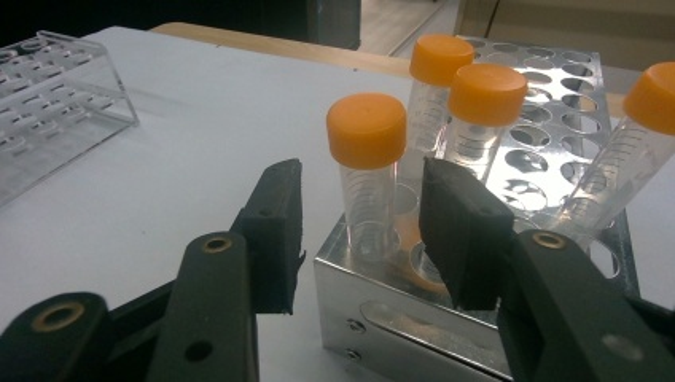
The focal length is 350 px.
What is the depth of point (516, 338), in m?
0.07
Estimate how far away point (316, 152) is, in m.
0.29
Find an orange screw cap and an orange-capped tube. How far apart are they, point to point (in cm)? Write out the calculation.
Orange screw cap: pixel (650, 99), depth ≈ 9.4 cm
Orange-capped tube: pixel (366, 115), depth ≈ 8.8 cm
Difference across the image ≈ 7.8 cm
Depth difference = 9.4 - 8.8 = 0.6 cm
Distance = √(difference across the image² + depth difference²) = √(7.8² + 0.6²) = 7.8 cm
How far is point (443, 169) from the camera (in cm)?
9.3
